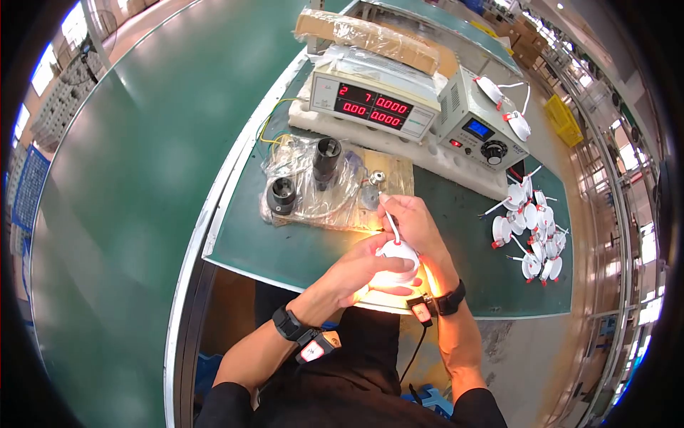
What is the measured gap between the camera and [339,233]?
0.38 m

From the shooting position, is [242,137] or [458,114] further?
[242,137]

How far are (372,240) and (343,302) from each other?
101 mm

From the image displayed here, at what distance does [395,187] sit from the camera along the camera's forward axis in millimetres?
407

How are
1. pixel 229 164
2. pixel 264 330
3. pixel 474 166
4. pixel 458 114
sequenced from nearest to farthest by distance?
pixel 264 330, pixel 458 114, pixel 229 164, pixel 474 166

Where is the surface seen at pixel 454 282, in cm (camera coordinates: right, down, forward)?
(17.6, 10.9, 29.1)

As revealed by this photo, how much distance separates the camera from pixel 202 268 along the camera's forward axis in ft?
1.20

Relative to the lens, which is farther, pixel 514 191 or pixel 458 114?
pixel 514 191

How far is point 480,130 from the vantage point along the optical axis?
1.164 feet

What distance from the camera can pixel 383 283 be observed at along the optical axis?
0.994 feet

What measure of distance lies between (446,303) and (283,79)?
0.62 meters

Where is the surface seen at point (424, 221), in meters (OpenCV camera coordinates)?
(0.123, 0.015, 0.301)

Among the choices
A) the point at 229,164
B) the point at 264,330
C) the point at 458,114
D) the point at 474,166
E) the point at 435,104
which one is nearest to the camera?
the point at 264,330

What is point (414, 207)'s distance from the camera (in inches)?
12.78

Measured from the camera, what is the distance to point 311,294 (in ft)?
0.87

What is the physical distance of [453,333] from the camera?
28.6cm

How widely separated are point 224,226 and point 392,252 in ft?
0.94

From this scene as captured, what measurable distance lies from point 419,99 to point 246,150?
0.34 m

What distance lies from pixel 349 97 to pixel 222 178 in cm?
28.4

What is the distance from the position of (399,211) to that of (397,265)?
0.09 meters

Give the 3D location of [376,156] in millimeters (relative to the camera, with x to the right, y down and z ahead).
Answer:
(73, -108, 423)

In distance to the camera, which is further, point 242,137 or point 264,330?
point 242,137

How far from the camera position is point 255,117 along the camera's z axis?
1.448ft
